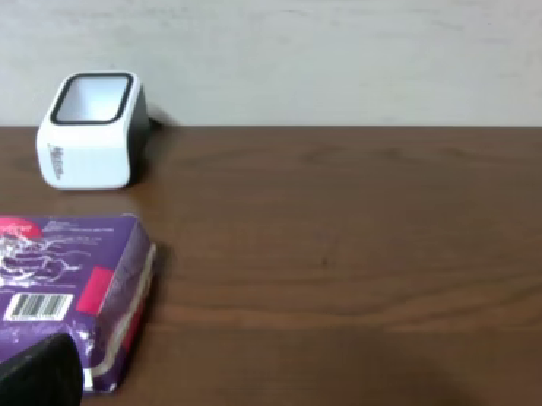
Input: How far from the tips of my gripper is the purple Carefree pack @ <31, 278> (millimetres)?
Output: about 240 millimeters
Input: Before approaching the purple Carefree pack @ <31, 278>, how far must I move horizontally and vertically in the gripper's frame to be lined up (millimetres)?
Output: left by 162 millimeters, then down by 84 millimeters
